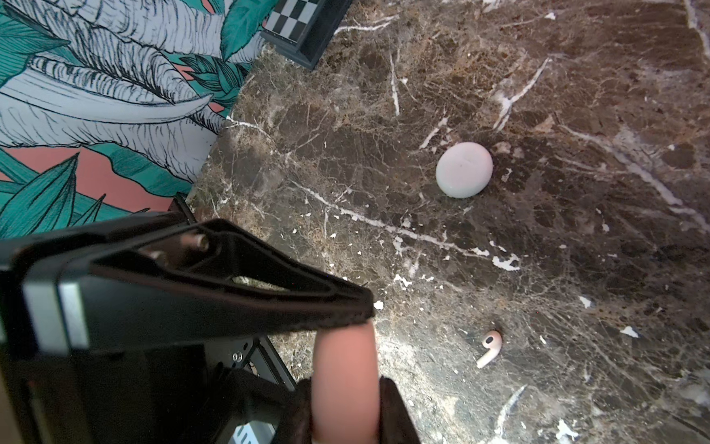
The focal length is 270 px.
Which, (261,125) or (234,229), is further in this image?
(261,125)

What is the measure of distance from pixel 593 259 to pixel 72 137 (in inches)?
28.26

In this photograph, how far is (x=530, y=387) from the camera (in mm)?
214

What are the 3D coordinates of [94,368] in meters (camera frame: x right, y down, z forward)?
(-0.074, 0.039, 0.071)

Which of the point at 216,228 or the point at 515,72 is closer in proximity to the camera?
the point at 216,228

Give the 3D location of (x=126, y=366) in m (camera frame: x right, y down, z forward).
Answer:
(-0.072, 0.043, 0.080)

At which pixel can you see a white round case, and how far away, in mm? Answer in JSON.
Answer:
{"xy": [465, 169], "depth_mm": 260}

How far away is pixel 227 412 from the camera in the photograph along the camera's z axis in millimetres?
114

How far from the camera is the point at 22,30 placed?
0.37 m

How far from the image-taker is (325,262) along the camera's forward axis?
344 mm

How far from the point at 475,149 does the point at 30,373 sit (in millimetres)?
294

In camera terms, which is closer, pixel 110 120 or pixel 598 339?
pixel 598 339

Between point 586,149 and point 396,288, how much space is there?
0.644 feet

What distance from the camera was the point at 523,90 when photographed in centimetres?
26.9

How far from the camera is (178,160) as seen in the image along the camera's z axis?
1.886 feet

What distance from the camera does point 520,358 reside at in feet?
0.73

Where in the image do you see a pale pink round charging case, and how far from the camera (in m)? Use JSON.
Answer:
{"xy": [345, 389], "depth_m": 0.073}

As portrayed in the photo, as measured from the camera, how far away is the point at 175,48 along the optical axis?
488mm

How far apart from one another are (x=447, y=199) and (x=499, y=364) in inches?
5.73
